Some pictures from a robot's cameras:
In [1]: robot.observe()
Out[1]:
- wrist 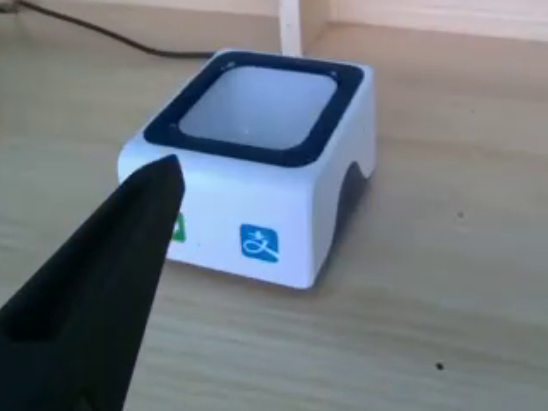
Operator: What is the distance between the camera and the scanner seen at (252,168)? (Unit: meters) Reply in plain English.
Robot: Looks like 0.236 m.
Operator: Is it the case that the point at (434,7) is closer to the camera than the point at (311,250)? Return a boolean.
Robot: False
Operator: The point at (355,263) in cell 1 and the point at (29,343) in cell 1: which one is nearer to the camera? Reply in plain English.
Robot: It's the point at (29,343) in cell 1.
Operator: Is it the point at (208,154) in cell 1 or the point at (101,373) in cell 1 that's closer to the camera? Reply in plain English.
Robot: It's the point at (101,373) in cell 1.
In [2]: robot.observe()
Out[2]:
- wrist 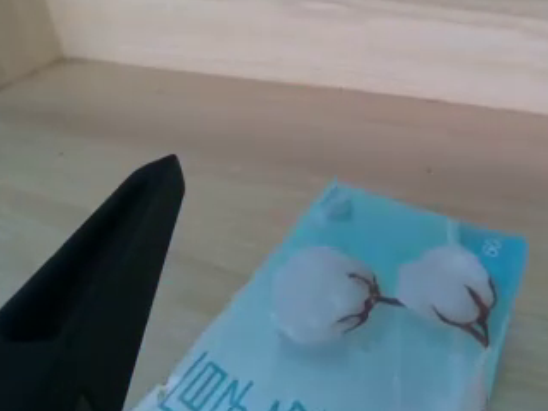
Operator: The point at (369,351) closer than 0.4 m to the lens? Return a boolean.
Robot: True
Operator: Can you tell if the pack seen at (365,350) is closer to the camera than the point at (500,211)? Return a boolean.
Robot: True
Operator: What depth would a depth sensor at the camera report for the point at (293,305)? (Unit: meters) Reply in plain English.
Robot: The depth is 0.200 m.
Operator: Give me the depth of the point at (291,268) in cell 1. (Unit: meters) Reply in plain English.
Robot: The camera is 0.243 m from the point at (291,268) in cell 1.
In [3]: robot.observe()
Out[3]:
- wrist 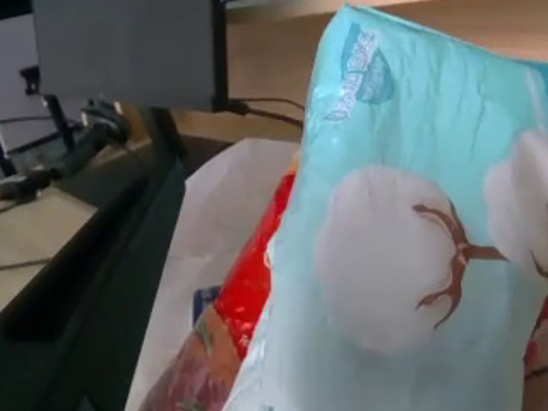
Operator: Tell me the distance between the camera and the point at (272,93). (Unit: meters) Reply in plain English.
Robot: About 0.733 m.
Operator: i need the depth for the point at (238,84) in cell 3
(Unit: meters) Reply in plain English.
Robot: 0.770 m or so.
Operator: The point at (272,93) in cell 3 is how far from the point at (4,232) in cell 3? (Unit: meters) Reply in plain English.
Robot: Just about 0.344 m.
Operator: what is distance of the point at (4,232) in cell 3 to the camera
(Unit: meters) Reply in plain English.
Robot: Estimated at 0.645 m.
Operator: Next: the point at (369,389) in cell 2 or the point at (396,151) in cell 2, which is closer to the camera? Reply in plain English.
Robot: The point at (369,389) in cell 2 is closer to the camera.
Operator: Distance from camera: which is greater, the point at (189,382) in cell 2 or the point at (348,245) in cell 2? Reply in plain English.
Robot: The point at (348,245) in cell 2 is deeper.
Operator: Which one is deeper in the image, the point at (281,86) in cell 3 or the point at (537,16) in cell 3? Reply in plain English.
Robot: The point at (281,86) in cell 3, by depth.
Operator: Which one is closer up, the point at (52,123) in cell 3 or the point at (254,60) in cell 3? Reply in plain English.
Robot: The point at (254,60) in cell 3, by the look of it.
